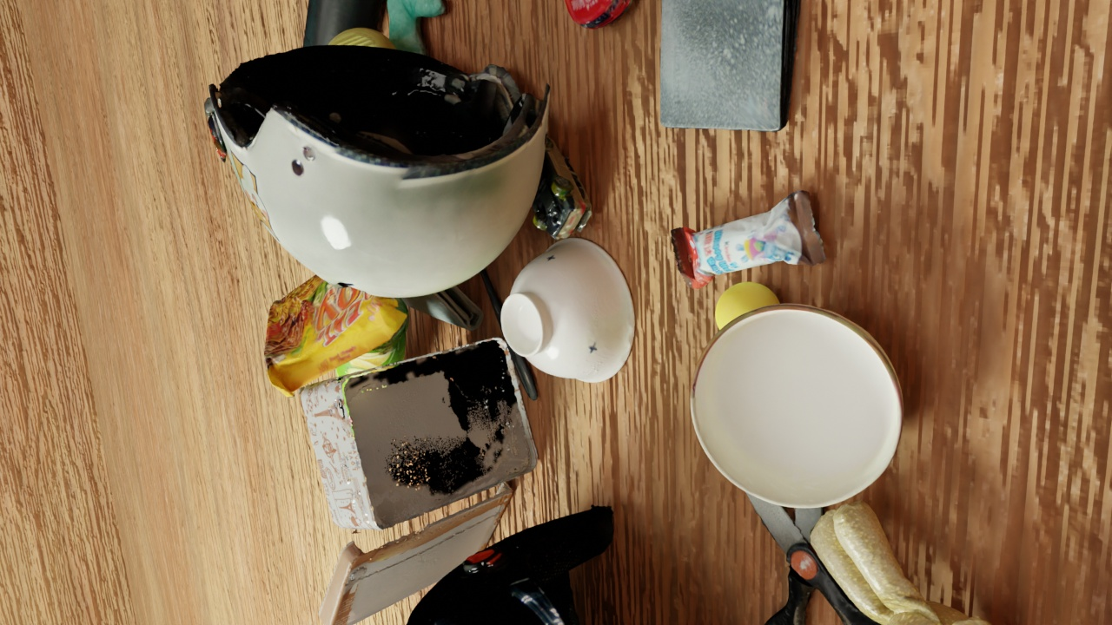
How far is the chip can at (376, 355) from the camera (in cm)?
79.6
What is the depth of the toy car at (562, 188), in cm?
61.4
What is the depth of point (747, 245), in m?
0.485
